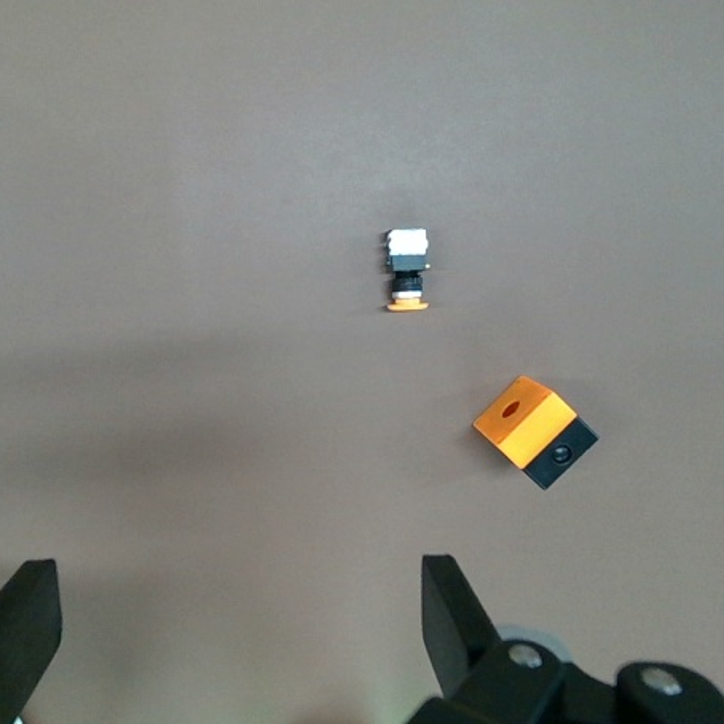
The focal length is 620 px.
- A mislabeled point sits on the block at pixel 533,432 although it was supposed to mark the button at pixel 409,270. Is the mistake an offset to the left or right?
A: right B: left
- A
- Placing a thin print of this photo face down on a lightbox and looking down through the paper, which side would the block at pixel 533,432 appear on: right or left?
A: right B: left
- B
